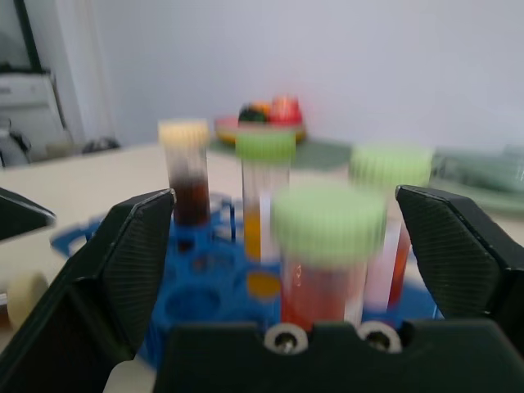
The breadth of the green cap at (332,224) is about 3.1 centimetres.
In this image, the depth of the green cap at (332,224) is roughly 8.3 centimetres.
